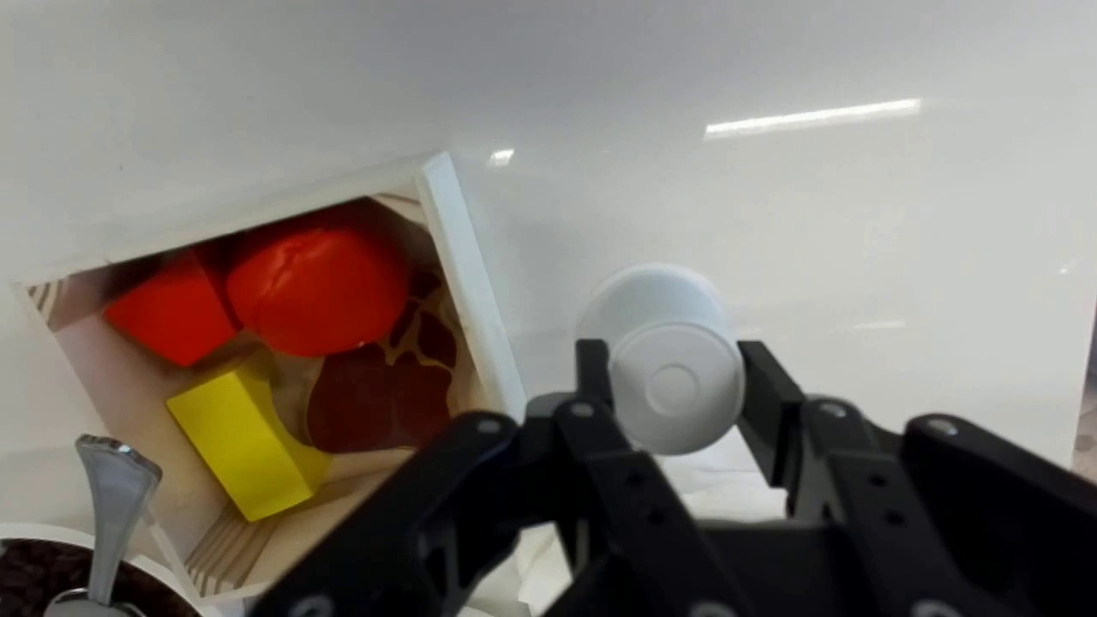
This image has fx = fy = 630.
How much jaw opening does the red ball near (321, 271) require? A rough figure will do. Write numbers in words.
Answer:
two inches
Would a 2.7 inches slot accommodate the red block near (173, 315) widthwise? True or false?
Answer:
true
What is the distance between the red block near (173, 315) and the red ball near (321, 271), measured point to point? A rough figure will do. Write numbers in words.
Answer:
two inches
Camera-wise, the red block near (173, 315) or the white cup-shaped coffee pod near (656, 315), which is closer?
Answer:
the white cup-shaped coffee pod
